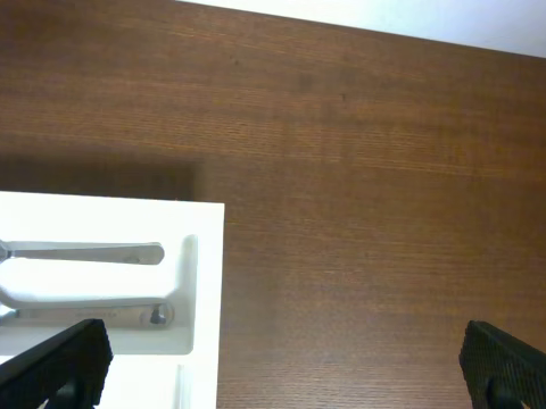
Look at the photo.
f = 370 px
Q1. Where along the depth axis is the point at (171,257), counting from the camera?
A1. Its depth is about 325 mm.

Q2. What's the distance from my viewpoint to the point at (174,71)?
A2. 352 mm or so.

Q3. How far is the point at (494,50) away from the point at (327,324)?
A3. The distance is about 353 mm.

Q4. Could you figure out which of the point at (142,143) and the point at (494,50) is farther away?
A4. The point at (494,50) sits farther back.

